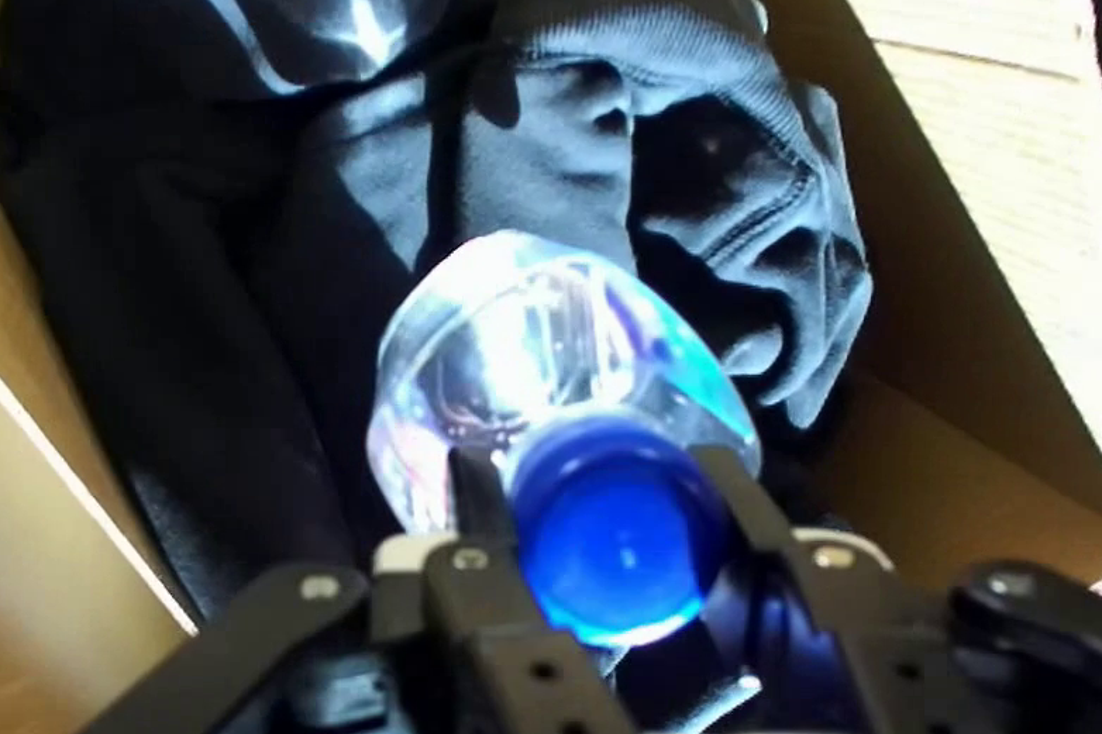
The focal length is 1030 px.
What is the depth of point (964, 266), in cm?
42.1
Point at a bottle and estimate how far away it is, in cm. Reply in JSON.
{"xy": [547, 369], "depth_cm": 18.9}
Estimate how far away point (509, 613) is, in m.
0.117
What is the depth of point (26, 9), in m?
0.357
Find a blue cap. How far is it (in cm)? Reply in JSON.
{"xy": [622, 517], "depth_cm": 15.1}
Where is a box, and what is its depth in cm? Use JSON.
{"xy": [991, 461], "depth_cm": 46.8}
